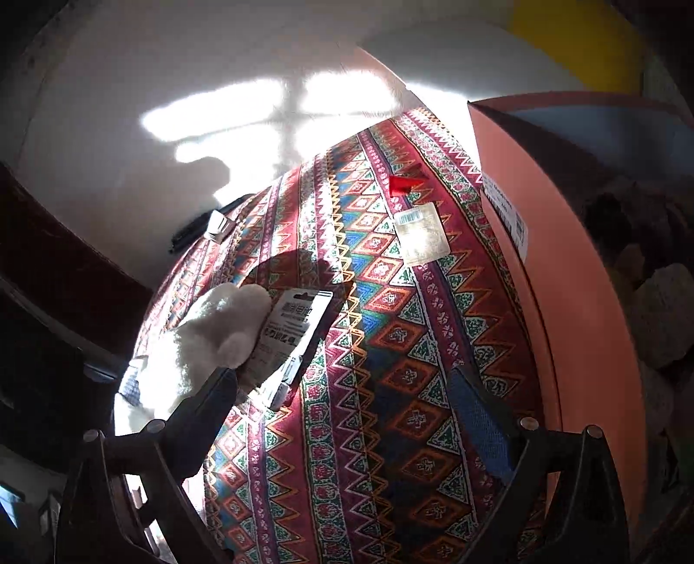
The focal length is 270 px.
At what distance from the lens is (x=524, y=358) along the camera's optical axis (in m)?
0.167

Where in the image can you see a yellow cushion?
[581,48]

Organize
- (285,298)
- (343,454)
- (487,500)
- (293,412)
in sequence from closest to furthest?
(487,500)
(343,454)
(293,412)
(285,298)

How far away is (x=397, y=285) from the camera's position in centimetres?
26.3

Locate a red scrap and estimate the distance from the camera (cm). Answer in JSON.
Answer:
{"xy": [401, 183], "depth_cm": 33.5}

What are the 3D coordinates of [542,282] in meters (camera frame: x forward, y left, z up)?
(0.126, -0.120, 0.007)

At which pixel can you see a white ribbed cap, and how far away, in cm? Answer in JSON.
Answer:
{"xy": [218, 227], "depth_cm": 52.8}

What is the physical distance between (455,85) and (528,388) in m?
0.395

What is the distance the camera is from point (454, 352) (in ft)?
0.657

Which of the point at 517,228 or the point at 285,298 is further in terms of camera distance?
the point at 285,298

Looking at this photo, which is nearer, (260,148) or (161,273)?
(260,148)

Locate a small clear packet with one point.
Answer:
(421, 234)

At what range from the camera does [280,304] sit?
1.090 feet

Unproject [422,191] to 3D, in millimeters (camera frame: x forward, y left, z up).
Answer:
(310, -104, 130)

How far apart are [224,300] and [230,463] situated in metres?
0.201

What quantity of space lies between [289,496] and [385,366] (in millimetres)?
159

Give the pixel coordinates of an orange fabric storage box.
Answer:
[577,304]

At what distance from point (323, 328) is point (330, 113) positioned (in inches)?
20.76

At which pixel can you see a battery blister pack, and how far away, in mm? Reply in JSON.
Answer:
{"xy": [291, 330], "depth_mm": 300}

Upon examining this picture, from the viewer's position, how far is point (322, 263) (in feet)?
1.098

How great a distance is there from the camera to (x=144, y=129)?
44.4 centimetres

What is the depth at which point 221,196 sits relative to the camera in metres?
0.663

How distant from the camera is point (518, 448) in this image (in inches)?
2.17
